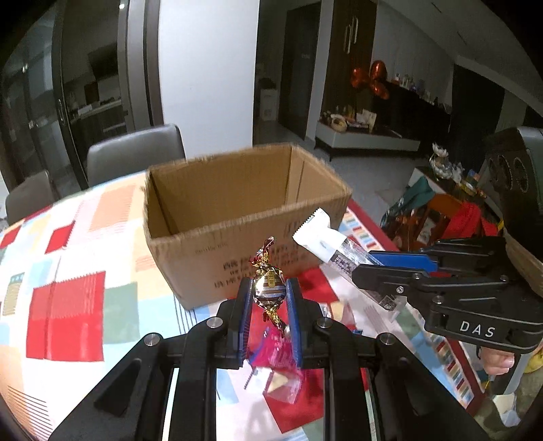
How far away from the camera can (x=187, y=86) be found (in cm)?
96.0

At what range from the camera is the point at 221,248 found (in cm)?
19.9

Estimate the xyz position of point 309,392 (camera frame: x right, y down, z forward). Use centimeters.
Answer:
(5.0, 20.0, 19.6)

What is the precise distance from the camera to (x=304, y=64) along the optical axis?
2137 mm

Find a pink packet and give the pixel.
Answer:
(275, 360)

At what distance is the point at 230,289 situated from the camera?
0.873 ft

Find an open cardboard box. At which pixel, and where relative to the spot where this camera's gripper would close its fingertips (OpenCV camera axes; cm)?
[217,234], offset (-4.6, -3.1, 5.3)

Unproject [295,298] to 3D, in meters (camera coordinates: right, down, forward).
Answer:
(0.013, 0.033, 0.098)

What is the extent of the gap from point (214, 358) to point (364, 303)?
0.950ft

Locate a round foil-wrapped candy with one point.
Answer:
[269, 288]

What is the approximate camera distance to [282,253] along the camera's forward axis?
0.252m

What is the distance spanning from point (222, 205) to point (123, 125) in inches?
129.33

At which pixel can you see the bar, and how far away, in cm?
(322, 241), 15.3 cm

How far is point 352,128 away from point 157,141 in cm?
220.8

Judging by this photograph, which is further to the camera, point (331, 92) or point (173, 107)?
point (331, 92)

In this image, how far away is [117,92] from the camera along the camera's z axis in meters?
2.054

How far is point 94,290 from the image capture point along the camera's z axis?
0.260 meters

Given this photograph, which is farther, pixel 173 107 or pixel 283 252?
pixel 173 107

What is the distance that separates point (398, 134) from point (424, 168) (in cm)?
129.1

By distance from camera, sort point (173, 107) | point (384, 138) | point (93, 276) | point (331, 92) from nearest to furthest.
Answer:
point (93, 276), point (173, 107), point (331, 92), point (384, 138)

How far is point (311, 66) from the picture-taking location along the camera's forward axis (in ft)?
6.656
